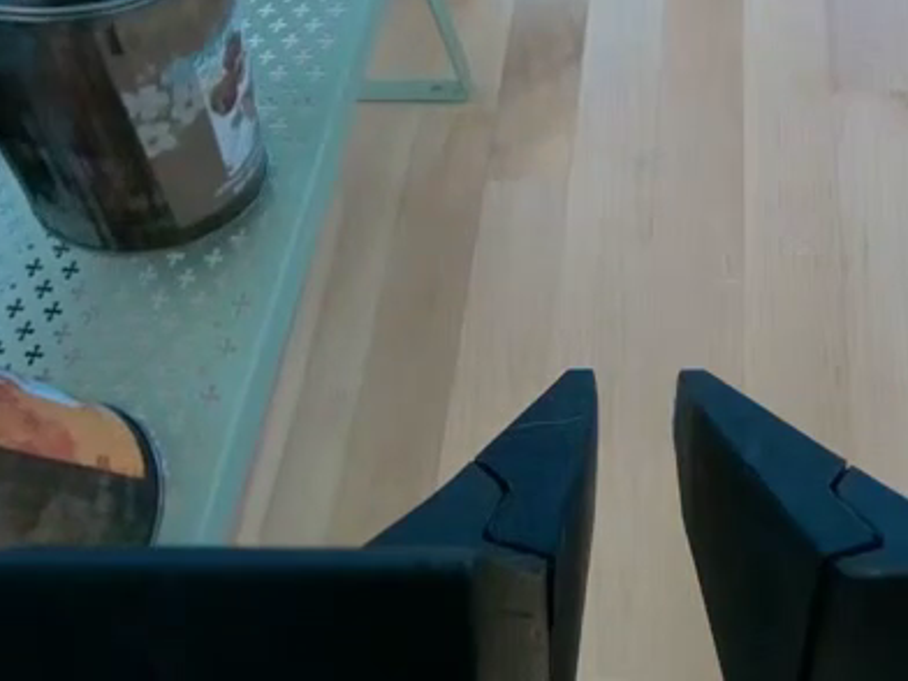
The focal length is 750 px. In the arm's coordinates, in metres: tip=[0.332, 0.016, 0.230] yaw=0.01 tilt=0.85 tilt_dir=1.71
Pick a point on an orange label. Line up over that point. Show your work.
Orange label: pixel (8, 413)
Spot straight below the gripper: (672, 579)
Error right in the picture: about -0.153 m
Error up in the picture: about 0.020 m
Picture right, in the arm's axes = (cos(yaw), sin(yaw)) = (cos(0.01), sin(0.01)) = (1.000, 0.010)
Picture up, in the arm's axes = (-sin(yaw), cos(yaw)) = (-0.010, 1.000)
Move = error right * picture right + error up * picture up = -0.153 * (1.000, 0.010) + 0.020 * (-0.010, 1.000) = (-0.153, 0.018) m
New position = tip + move = (0.332, 0.016) + (-0.153, 0.018) = (0.179, 0.034) m
Length of the move = sqrt((-0.153)^2 + 0.018^2) = 0.154 m
Already lined up (within 0.02 m)? 0.154 >= 0.02, so no
